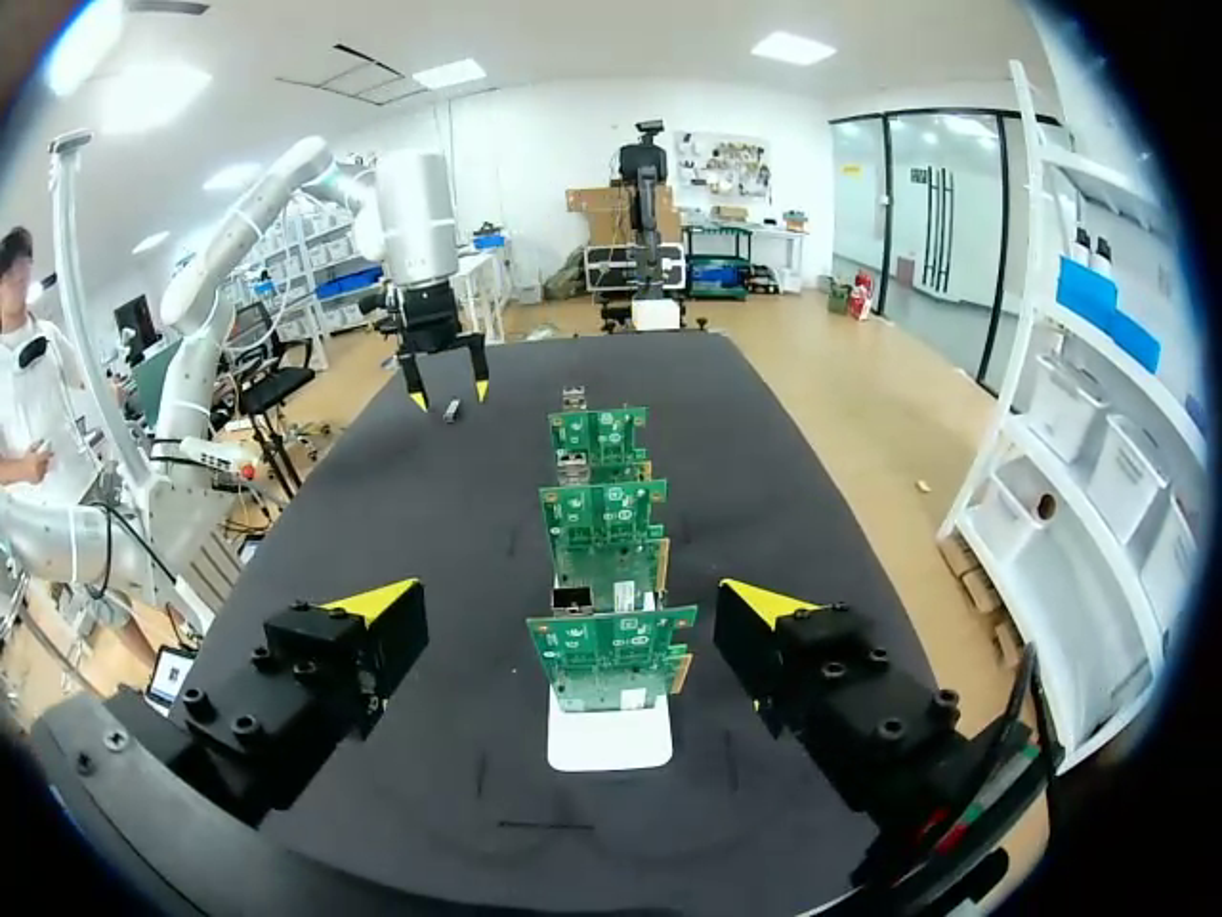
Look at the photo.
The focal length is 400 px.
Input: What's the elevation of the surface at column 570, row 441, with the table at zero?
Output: Its height is 12.6 centimetres.
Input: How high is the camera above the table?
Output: It's 27.6 centimetres up.
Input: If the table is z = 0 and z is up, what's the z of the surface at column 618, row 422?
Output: It's 13.7 centimetres up.
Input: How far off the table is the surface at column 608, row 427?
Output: It's 13.4 centimetres up.
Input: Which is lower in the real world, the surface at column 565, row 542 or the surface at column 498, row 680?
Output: The surface at column 498, row 680 is lower.
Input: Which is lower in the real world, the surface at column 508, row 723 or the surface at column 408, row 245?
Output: It's the surface at column 508, row 723.
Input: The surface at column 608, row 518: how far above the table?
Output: It's 12.5 centimetres up.
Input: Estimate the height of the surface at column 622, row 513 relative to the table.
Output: It's 12.8 centimetres up.
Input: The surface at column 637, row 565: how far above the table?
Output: It's 8.1 centimetres up.
